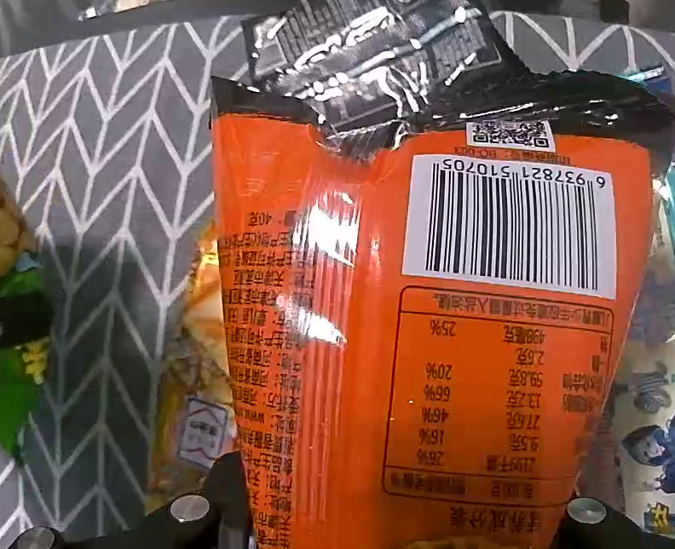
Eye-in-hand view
**Depth-wise, which is further back, the spot at 654,48 or the spot at 377,475?**
The spot at 654,48.

**How far does the spot at 197,432 lie from the point of view of this shot? Roughly is fine.**
0.17 meters.

**From this vantage point, how far off is the spot at 223,544? Roughly is fine.**
0.07 meters.

**Depth reading at the spot at 164,178? Roughly is fine.**
0.23 meters.

**What is the Euclidean distance between the spot at 197,432 and the spot at 654,48? Roughly is fine.**
0.25 meters.

**Which is closer: the spot at 60,414, the spot at 318,533?**
The spot at 318,533.

**I'm wondering how far the spot at 377,475 is from the spot at 223,544. Roughly is fine.**
0.03 meters.

